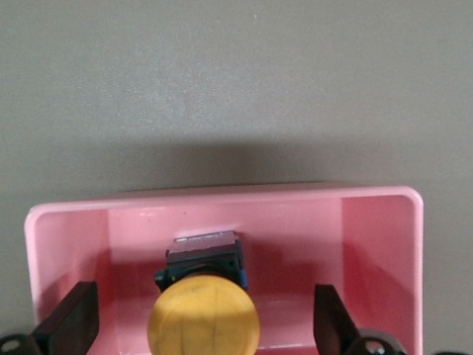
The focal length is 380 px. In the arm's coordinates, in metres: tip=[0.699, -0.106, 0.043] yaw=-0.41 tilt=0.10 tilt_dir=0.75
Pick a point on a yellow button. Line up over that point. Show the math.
Yellow button: at (204, 329)
Spot straight below the gripper: (209, 295)
Offset right in the image ≈ -0.001 m
Offset up in the image ≈ 0.002 m
Image right, in the arm's axes = (cos(yaw), sin(yaw)) = (cos(-0.41), sin(-0.41)) = (0.917, -0.399)
Image up, in the arm's axes = (-sin(yaw), cos(yaw)) = (0.399, 0.917)
Move = offset right × image right + offset up × image up = -0.001 × (0.917, -0.399) + 0.002 × (0.399, 0.917) = (0.000, 0.002) m
Goal = tip + move = (0.699, -0.106) + (0.000, 0.002) = (0.699, -0.104) m
Distance to move = √(0.000² + 0.002²) = 0.002 m
Lined up already (within 0.02 m)? 0.002 < 0.02, so yes
